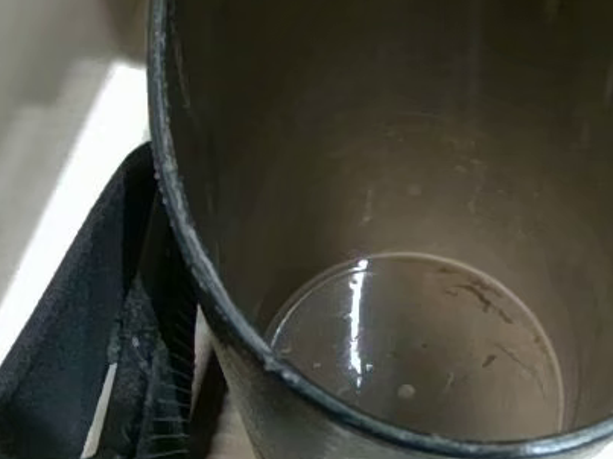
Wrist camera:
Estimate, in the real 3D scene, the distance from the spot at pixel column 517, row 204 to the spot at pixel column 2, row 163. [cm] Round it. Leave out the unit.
13
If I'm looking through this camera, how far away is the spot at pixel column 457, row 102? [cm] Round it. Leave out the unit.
16
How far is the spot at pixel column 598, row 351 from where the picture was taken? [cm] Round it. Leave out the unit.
14
